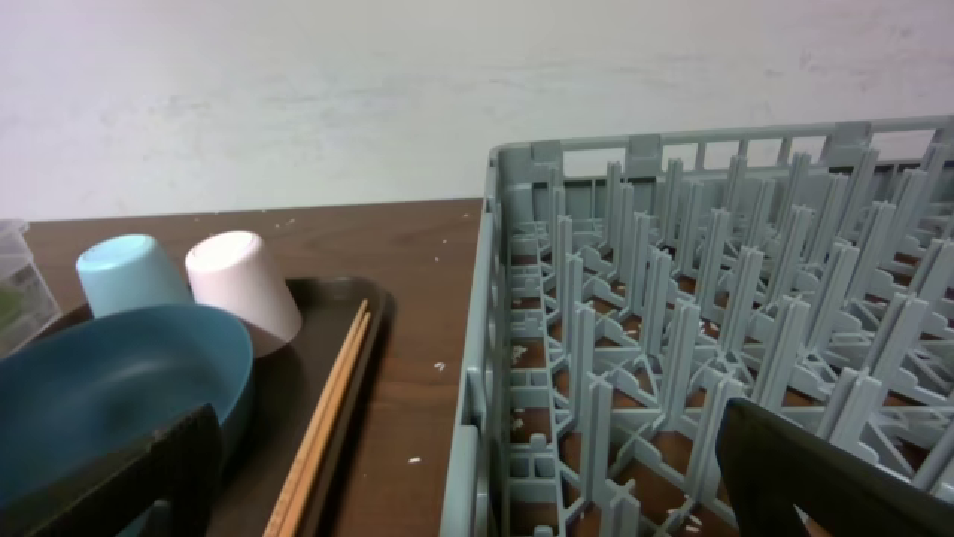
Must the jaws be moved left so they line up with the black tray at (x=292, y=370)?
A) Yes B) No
A)
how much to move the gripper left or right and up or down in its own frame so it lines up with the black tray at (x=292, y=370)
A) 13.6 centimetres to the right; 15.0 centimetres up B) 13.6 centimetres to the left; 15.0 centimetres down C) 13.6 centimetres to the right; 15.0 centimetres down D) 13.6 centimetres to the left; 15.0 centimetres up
B)
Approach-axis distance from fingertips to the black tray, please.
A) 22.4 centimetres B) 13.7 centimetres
A)
